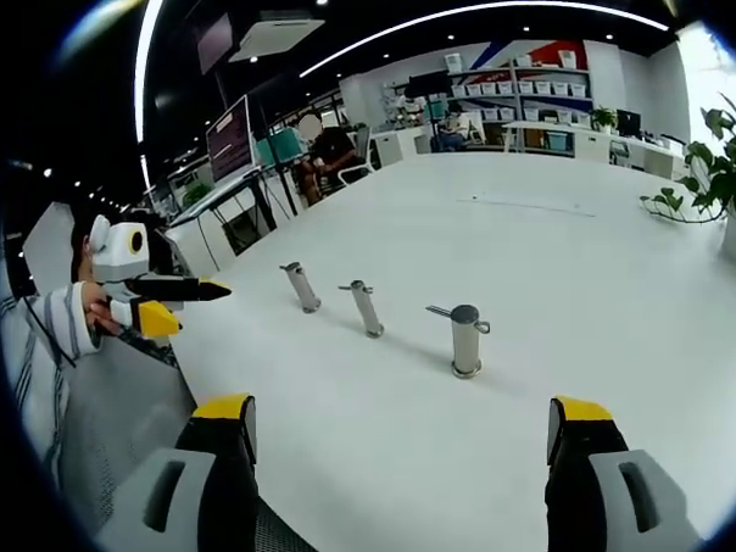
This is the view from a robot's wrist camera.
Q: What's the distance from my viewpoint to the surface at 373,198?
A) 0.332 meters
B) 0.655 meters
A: B) 0.655 meters
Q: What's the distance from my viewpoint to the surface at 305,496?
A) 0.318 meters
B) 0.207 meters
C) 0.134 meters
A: C) 0.134 meters
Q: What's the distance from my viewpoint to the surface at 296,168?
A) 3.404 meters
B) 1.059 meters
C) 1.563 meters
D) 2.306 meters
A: D) 2.306 meters
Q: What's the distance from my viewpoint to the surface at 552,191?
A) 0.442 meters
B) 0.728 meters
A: A) 0.442 meters
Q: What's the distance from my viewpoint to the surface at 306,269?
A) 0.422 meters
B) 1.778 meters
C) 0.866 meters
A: A) 0.422 meters
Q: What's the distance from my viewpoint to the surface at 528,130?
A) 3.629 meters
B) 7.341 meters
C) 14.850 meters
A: A) 3.629 meters
